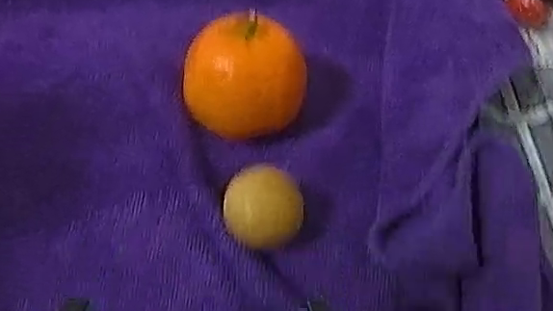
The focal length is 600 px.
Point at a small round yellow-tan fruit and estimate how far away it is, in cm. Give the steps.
Location: (262, 206)
Edge pixels: (263, 166), (263, 250)
Size in the image = 250 - 166 = 84 px
True size: about 2.5 cm
Distance = focal length * true size / size in the image = 600 * 2.5 / 84 = 17.9 cm
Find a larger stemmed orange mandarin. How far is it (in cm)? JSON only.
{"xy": [245, 76], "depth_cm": 19.0}
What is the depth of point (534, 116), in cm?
20.5
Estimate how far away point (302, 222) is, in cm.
17.4
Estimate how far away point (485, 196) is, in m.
0.151
